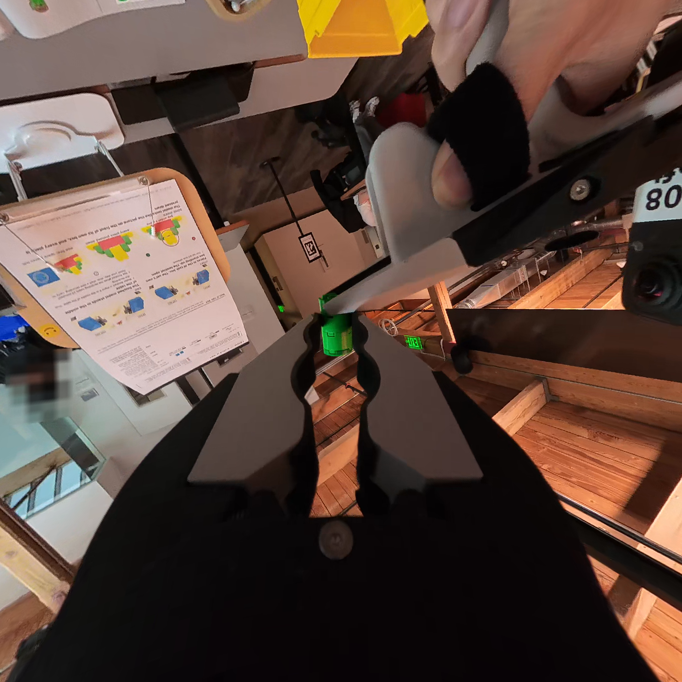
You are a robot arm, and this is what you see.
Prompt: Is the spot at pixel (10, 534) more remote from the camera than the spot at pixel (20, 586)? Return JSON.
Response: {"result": false}

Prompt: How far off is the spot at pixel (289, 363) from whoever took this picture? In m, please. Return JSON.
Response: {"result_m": 0.10}

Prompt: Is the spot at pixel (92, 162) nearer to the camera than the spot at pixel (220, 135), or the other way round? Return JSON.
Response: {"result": "spot at pixel (92, 162)"}

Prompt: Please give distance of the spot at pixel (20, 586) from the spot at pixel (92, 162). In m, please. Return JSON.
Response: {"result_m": 4.70}

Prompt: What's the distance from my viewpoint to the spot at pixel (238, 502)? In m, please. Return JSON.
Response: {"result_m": 0.06}

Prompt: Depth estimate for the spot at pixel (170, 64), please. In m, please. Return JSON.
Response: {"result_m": 0.46}

